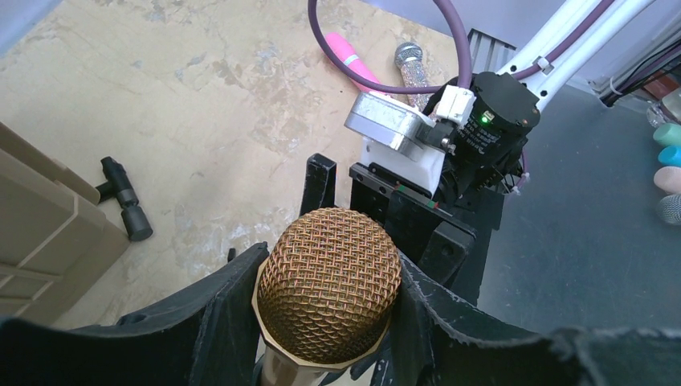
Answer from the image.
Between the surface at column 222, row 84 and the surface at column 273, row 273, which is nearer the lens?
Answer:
the surface at column 273, row 273
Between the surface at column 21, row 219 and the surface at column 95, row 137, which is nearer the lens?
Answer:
the surface at column 21, row 219
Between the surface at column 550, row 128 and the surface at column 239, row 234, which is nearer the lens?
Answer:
the surface at column 239, row 234
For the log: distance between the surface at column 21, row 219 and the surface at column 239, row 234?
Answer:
29.9cm
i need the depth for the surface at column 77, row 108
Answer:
52.4cm
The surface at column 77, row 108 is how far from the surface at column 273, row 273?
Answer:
59.8cm
